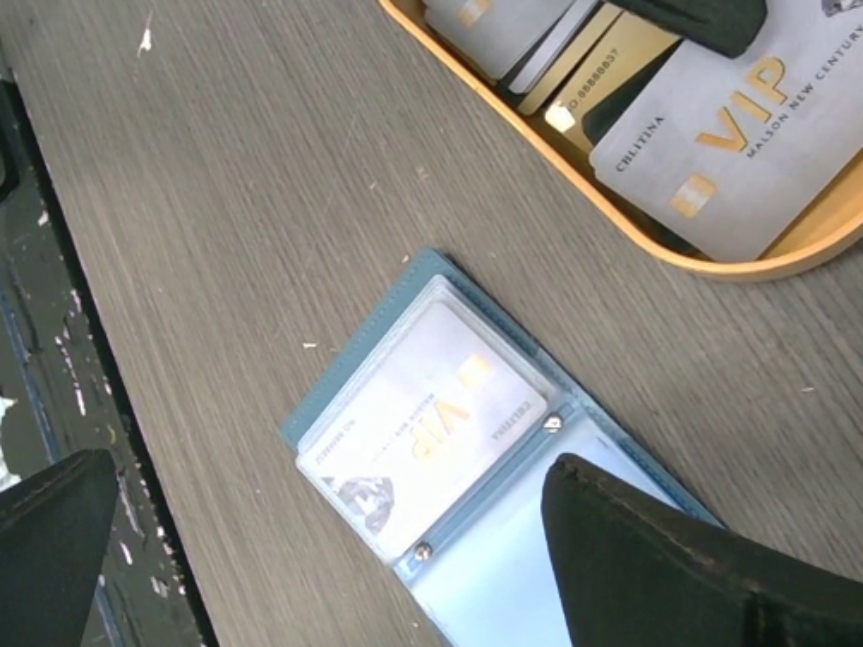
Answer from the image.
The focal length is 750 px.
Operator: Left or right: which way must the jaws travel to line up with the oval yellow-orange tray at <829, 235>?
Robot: right
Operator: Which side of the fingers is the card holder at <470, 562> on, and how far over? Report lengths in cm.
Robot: 5.1 right
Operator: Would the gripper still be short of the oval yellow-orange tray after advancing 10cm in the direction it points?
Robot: no
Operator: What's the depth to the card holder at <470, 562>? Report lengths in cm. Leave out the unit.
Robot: 26.9
